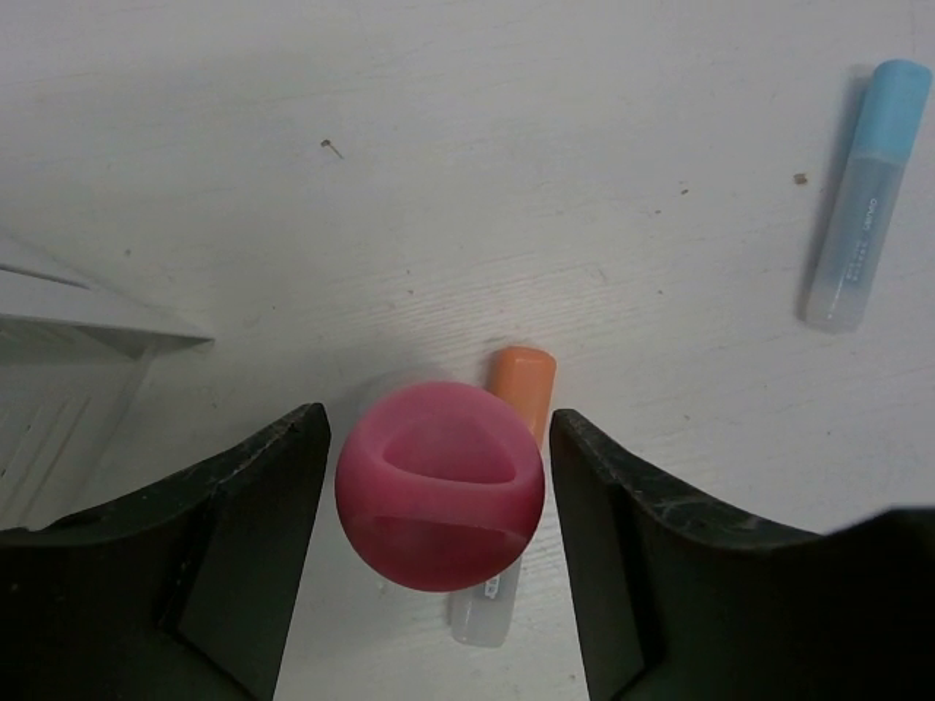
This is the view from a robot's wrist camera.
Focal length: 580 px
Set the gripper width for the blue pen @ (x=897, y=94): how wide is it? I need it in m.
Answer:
About 0.024 metres.
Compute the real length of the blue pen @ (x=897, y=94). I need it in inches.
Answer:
About 4.6 inches.
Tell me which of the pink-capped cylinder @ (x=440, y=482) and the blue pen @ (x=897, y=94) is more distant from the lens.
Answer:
The blue pen.
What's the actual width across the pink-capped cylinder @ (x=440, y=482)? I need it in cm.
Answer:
About 3.9 centimetres.
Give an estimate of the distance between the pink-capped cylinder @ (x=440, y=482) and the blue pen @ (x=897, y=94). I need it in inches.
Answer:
About 10.7 inches.
